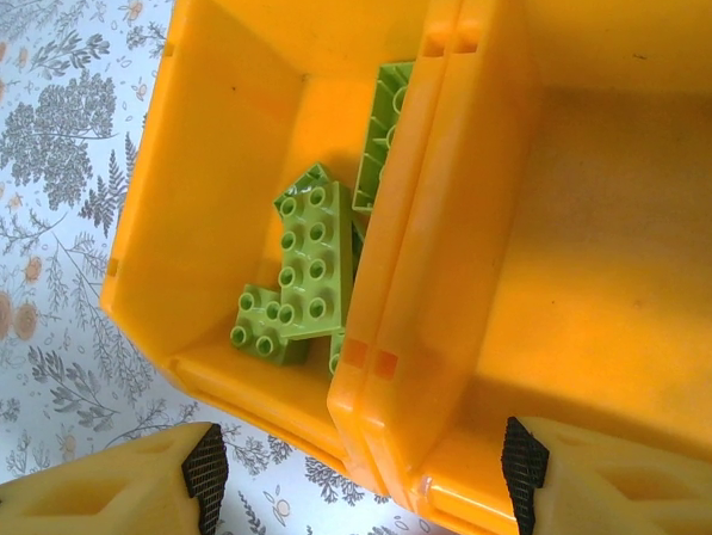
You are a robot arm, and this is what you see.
Query: Distance from camera to pixel (328, 216): does it exceed 90 mm? Write 1 for yes and 0 for no.
Result: 1
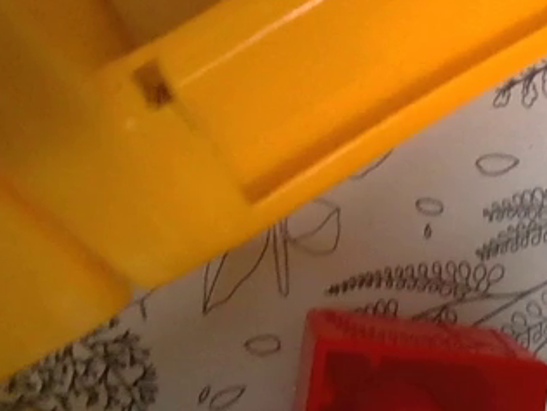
Query: Distance from camera to pixel (276, 117): does it exceed 50 mm? Write 1 for yes and 0 for no.
Result: 1
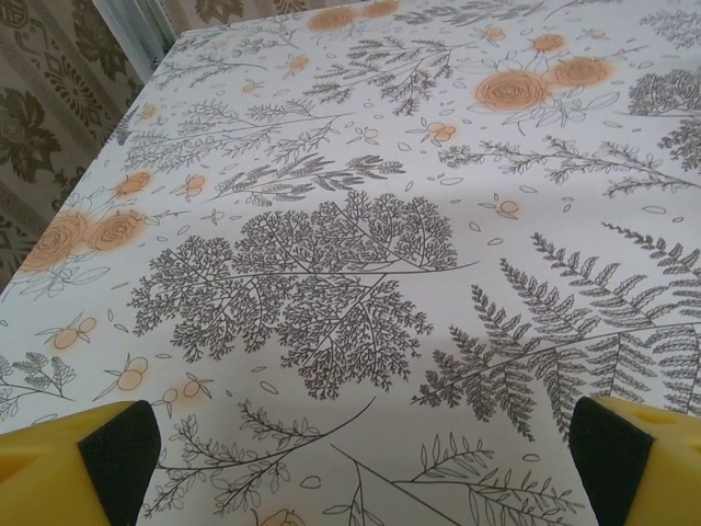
Query: Distance from camera to pixel (533, 354): does it exceed 200 mm? Write 1 for yes and 0 for no.
Result: 0
